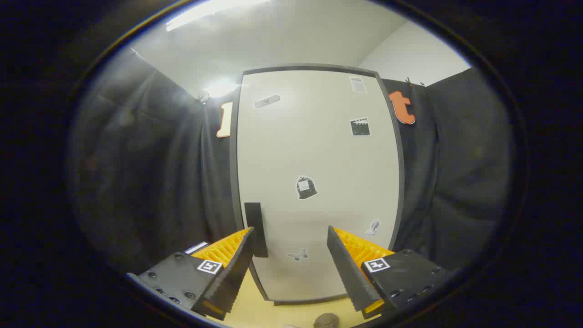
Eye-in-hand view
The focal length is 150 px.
Query: Depth estimate for pixel <201, 169>, please. Measure in inches. Reply in plain English.
Result: It's about 32.9 inches away.
Query: Depth estimate for pixel <318, 218>, please. Measure in inches. Reply in plain English.
Result: It's about 10.7 inches away.
Query: Depth estimate for pixel <258, 125>, please. Measure in inches. Reply in plain English.
Result: It's about 11.0 inches away.
Query: Depth estimate for pixel <317, 161>, please. Measure in inches. Reply in plain English.
Result: It's about 10.9 inches away.
Query: Depth estimate for pixel <278, 204>, please. Measure in inches. Reply in plain English.
Result: It's about 10.7 inches away.
